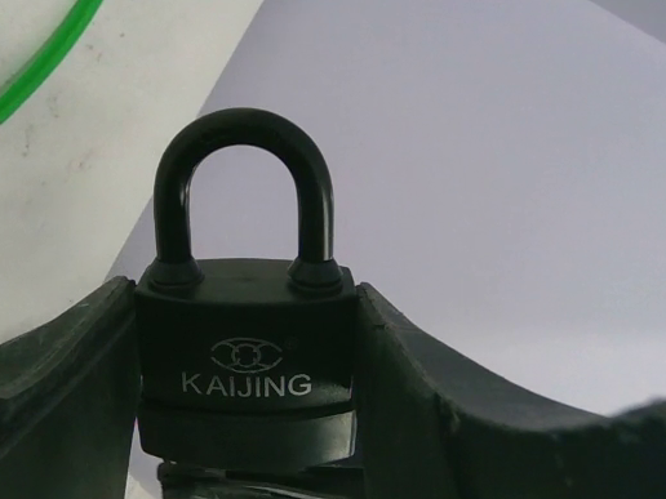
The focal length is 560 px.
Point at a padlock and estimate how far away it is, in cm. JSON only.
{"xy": [242, 319], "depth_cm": 12.2}
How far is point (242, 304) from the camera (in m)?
0.122
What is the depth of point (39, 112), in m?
0.409
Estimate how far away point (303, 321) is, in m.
0.123
